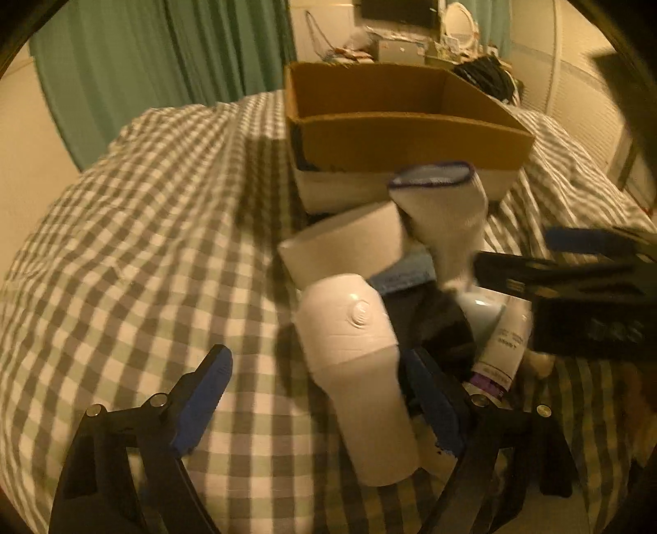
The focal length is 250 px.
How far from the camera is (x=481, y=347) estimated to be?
0.397 feet

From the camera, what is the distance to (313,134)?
0.456 feet

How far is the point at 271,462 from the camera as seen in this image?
8.8cm

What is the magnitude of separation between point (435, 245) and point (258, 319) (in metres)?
0.11

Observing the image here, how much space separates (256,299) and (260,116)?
0.33 metres

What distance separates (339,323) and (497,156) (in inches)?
7.75

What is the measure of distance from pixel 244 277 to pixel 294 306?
35mm

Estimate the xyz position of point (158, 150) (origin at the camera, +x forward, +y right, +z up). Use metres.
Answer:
(0.185, -0.157, 0.127)

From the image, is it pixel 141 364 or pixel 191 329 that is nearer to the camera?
pixel 141 364

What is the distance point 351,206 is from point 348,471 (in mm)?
183

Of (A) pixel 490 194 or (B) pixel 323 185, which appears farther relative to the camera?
(A) pixel 490 194

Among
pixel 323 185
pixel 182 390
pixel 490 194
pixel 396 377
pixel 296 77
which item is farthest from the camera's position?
pixel 296 77

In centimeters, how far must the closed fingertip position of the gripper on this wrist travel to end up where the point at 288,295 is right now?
4.2

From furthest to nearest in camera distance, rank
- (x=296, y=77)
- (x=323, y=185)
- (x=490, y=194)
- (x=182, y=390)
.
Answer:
(x=296, y=77)
(x=490, y=194)
(x=323, y=185)
(x=182, y=390)

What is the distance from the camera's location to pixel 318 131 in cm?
13.8

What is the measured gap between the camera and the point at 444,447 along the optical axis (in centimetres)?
6.4

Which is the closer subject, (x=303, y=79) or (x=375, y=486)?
(x=375, y=486)

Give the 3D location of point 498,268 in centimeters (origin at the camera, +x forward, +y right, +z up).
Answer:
(9.4, 8.1, 0.6)

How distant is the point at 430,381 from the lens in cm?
8.2

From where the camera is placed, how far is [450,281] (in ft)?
0.47

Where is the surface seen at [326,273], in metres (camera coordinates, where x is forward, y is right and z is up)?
(0.143, 0.004, 0.004)

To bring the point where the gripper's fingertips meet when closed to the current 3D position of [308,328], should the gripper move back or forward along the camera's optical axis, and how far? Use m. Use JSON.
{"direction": "back", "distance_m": 0.023}

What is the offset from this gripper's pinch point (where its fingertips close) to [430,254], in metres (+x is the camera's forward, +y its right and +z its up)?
(0.011, 0.067, 0.051)

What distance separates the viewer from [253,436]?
0.09 metres

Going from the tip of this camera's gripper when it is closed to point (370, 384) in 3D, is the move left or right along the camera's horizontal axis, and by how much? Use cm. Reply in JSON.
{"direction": "right", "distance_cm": 2.1}

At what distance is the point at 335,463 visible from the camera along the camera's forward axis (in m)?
0.10

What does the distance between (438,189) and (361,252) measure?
0.06 meters
